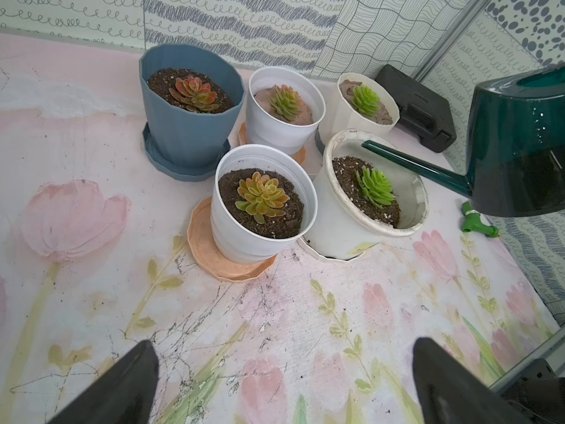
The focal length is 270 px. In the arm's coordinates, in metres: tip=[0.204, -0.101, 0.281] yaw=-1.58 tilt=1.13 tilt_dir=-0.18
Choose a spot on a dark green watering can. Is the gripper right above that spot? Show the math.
Dark green watering can: at (550, 132)
Where the gripper would land: (204, 393)
Error right in the image ≈ 0.300 m
Error up in the image ≈ 0.212 m
Image right, in the arm's axes = (cos(yaw), sin(yaw)) = (cos(-1.58), sin(-1.58)) = (-0.009, -1.000)
Image up, in the arm's axes = (-sin(yaw), cos(yaw)) = (1.000, -0.009)
Move = error right · image right + error up · image up = 0.300 · (-0.009, -1.000) + 0.212 · (1.000, -0.009) = (0.209, -0.302) m
Target = tip + move = (0.204, -0.101) + (0.209, -0.302) = (0.413, -0.403) m
Distance to move = √(0.209² + (-0.302)²) = 0.367 m
Lined up (within 0.02 m)? 0.367 ≥ 0.02, so no
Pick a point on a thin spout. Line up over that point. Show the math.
Thin spout: at (450, 180)
Where the gripper would land: (204, 393)
Error right in the image ≈ 0.282 m
Error up in the image ≈ 0.232 m
Image right, in the arm's axes = (cos(yaw), sin(yaw)) = (cos(-1.58), sin(-1.58)) = (-0.009, -1.000)
Image up, in the arm's axes = (-sin(yaw), cos(yaw)) = (1.000, -0.009)
Move = error right · image right + error up · image up = 0.282 · (-0.009, -1.000) + 0.232 · (1.000, -0.009) = (0.229, -0.284) m
Target = tip + move = (0.204, -0.101) + (0.229, -0.284) = (0.433, -0.385) m
Distance to move = √(0.229² + (-0.284)²) = 0.365 m
Lined up before the move (within 0.02 m)? 0.365 ≥ 0.02, so no
